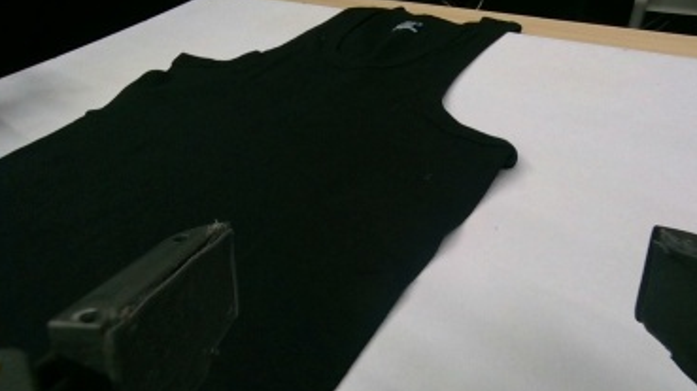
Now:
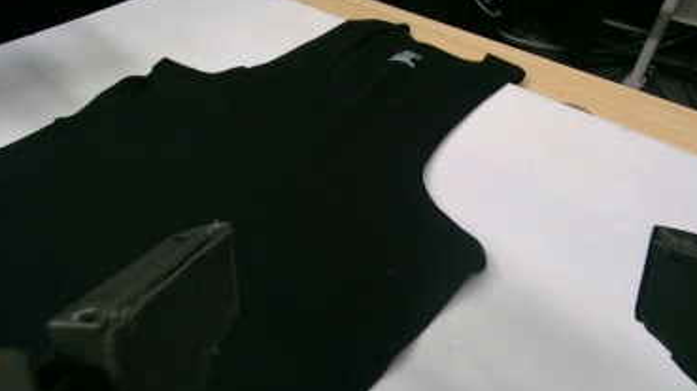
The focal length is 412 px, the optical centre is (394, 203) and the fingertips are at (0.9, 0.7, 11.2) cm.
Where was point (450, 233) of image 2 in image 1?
[478, 138]
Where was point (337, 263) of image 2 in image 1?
[373, 176]
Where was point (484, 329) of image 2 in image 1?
[527, 207]
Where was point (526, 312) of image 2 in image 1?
[564, 190]
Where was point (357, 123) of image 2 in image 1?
[372, 76]
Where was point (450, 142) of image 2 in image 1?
[463, 78]
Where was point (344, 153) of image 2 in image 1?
[364, 98]
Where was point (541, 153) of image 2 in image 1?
[550, 75]
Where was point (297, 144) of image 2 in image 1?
[318, 98]
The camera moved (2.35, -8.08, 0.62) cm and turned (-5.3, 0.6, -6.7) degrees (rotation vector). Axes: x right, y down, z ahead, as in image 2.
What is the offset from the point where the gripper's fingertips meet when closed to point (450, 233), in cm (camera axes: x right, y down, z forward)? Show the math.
Same point in image 1: (478, 138)
Lens distortion: small
Corrected for the turn = (478, 138) rotated by (5.3, -0.6, 6.7) degrees = (484, 109)
Disparity in y = 109 − 233 = -124 px
Pixels from centre = 109 − 203 = -94 px
Depth = (focal length × move down − pixels from centre × move ahead) / disparity = (412 × (-8.08) − (-94) × 0.62) / (-124) = (-3328.96 − (-58.28)) / (-124) = -3270.68 / (-124) = 26.4 cm
Right of the camera = (x − centre x) × depth / focal length = (450 − 394) × 26.4 / 412 = 3.6 cm
Down from the camera = (y − centre y) × depth / focal length = (233 − 203) × 26.4 / 412 = 1.9 cm
Offset = (right, down, depth) − fingertips = (3.6, 1.9, 26.4) − (0.9, 0.7, 11.2) = (2.7, 1.2, 15.2) cm
Between the fingers? no
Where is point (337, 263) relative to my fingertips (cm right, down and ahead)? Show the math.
Same point in image 1: (373, 176)
Lens distortion: small
Corrected for the turn = (373, 176) rotated by (5.3, -0.6, 6.7) degrees = (374, 135)
Disparity in y = 135 − 263 = -128 px
Pixels from centre = 135 − 203 = -68 px
Depth = (focal length × move down − pixels from centre × move ahead) / disparity = (412 × (-8.08) − (-68) × 0.62) / (-128) = (-3328.96 − (-42.16)) / (-128) = -3286.8 / (-128) = 25.7 cm
Right of the camera = (x − centre x) × depth / focal length = (337 − 394) × 25.7 / 412 = -3.6 cm
Down from the camera = (y − centre y) × depth / focal length = (263 − 203) × 25.7 / 412 = 3.7 cm
Offset = (right, down, depth) − fingertips = (-3.6, 3.7, 25.7) − (0.9, 0.7, 11.2) = (-4.5, 3.0, 14.5) cm
Between the fingers? no
